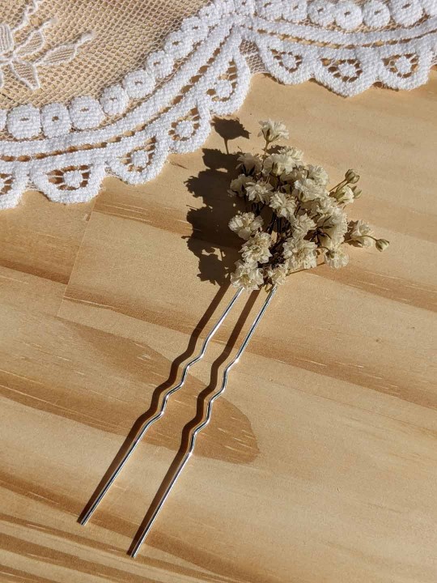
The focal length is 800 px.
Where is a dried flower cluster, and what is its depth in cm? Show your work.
Position in the image: (290, 214)
Edges: (263, 121), (307, 267)
Size in pixels = √((307 - 263)² + (267 - 121)²) = 152 px
Actual size ≈ 2.6 cm
Distance = focal length · actual size / size in pixels = 800 · 2.6 / 152 = 13.7 cm
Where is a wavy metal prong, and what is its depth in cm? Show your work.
Position in the image: (201, 427)
Edges: (133, 555), (276, 286)
Size in pixels = √((276 - 133)² + (555 - 286)²) = 305 px
Actual size ≈ 5.3 cm
Distance = focal length · actual size / size in pixels = 800 · 5.3 / 305 = 13.9 cm
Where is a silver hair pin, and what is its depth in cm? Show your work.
Position in the image: (162, 412)
Edges: (84, 524), (276, 286)
Size in pixels = √((276 - 84)² + (524 - 286)²) = 306 px
Actual size ≈ 5.3 cm
Distance = focal length · actual size / size in pixels = 800 · 5.3 / 306 = 13.9 cm
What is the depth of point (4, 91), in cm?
14.4
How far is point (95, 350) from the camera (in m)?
0.14
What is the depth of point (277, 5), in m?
0.15
